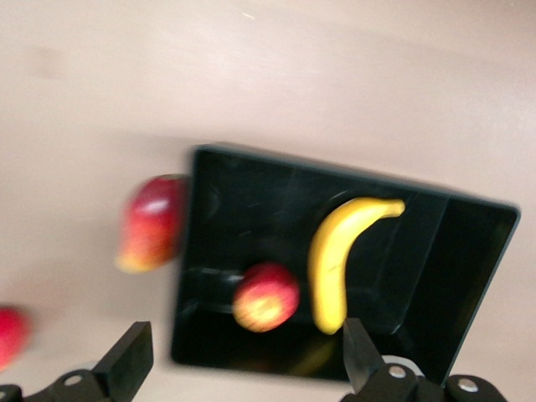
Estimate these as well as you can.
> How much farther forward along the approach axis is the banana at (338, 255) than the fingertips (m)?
0.211 m.
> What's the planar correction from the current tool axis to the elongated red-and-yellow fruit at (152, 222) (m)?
Left: 0.113 m / up: 0.029 m.
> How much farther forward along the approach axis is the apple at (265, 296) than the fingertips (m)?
0.204 m.
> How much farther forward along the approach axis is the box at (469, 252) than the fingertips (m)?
0.200 m.
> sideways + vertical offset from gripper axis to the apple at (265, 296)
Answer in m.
Right: 0.005 m / down: 0.062 m.
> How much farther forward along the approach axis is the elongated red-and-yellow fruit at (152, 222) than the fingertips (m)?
0.174 m.
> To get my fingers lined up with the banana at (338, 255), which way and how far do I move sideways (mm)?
Right: 89 mm.
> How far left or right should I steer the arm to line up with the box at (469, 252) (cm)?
Right: 23.4 cm.
